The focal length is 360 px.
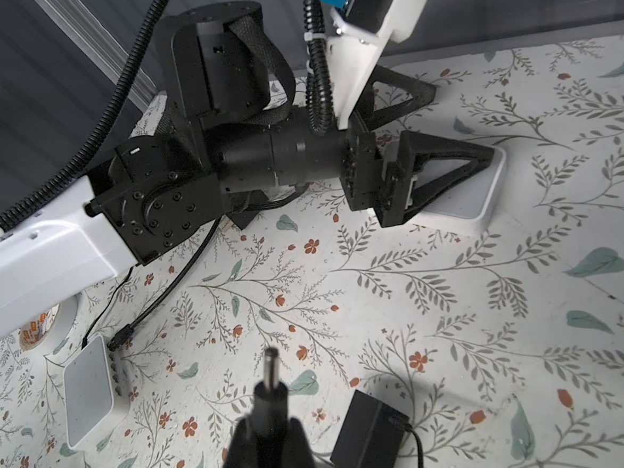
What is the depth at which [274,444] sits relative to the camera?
8.1cm

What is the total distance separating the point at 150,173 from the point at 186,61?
0.07 m

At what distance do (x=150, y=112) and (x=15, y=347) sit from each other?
460 millimetres

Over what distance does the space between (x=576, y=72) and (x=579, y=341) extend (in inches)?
8.73

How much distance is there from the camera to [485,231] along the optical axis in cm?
30.5

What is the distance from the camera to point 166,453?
0.33 m

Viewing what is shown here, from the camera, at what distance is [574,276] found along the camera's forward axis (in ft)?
0.87

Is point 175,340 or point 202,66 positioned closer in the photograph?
point 202,66

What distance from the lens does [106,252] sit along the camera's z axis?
0.23 meters

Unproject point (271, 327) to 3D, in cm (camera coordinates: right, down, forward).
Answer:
(-4.1, 8.4, 34.4)

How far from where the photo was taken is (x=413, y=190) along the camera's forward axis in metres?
0.28

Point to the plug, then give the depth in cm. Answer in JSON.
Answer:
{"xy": [269, 386], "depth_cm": 8.8}

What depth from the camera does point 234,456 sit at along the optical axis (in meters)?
0.08

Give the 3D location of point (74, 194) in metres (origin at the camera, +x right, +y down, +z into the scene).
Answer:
(-0.156, -0.024, 0.220)

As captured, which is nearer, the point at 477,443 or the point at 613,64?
the point at 477,443

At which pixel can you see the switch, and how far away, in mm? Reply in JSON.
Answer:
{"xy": [468, 202], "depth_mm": 298}

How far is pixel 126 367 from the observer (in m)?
0.40

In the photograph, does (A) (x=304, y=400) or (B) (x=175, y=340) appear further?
(B) (x=175, y=340)

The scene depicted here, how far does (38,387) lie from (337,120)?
1.676ft
